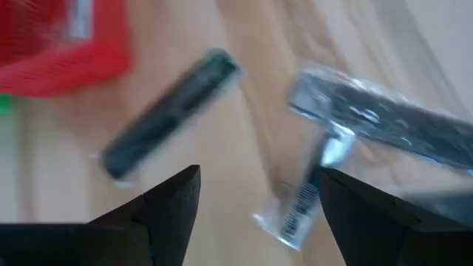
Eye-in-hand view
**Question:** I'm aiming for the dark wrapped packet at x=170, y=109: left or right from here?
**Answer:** left

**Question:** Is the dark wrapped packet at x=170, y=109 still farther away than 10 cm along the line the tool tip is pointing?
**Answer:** no

